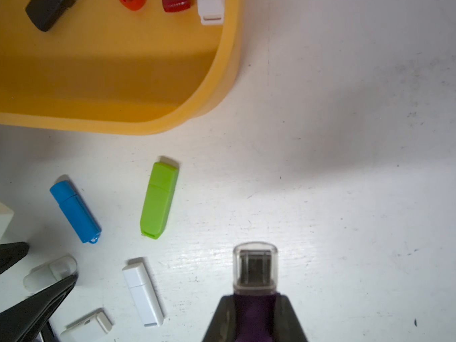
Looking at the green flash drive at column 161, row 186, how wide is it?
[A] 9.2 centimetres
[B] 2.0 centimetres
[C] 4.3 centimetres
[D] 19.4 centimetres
B

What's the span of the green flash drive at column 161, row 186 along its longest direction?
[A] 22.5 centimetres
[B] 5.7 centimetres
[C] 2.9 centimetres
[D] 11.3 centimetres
B

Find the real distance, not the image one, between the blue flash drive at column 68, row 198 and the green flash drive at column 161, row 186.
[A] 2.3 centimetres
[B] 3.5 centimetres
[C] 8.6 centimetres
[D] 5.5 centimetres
C

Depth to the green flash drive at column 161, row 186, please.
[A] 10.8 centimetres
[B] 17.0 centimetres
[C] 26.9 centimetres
B

